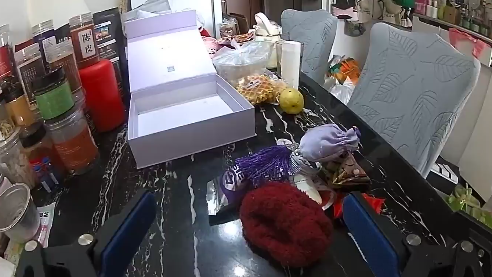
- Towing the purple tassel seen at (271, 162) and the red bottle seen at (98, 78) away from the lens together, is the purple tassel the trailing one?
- yes
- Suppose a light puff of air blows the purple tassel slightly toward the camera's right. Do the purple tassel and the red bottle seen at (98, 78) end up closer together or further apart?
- further apart
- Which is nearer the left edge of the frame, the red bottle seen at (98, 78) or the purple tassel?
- the red bottle
